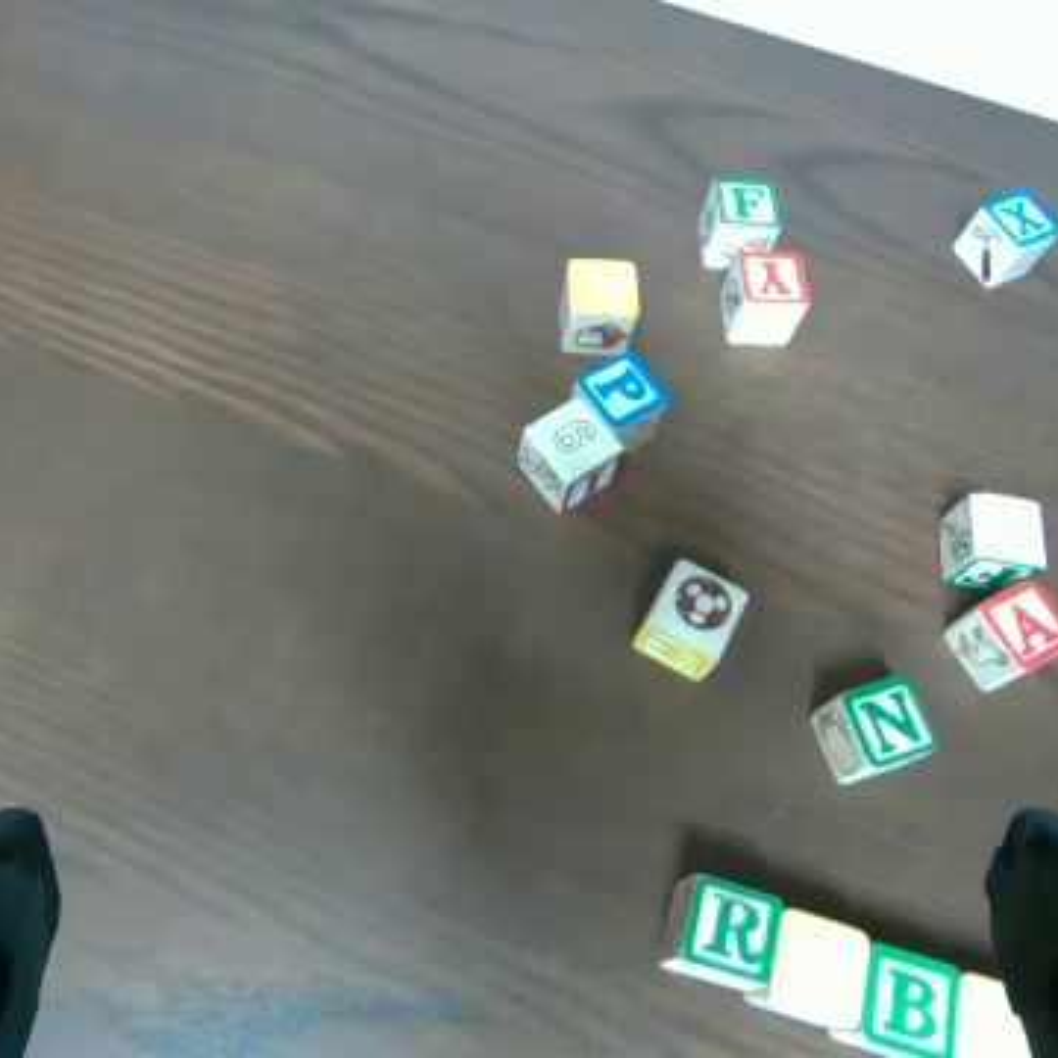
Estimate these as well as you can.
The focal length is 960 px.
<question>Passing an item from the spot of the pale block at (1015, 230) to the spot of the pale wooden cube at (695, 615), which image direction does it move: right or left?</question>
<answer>left</answer>
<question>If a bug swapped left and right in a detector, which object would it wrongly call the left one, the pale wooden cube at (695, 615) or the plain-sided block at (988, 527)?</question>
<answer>the plain-sided block</answer>
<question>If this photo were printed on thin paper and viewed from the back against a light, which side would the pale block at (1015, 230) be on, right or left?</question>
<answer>left</answer>
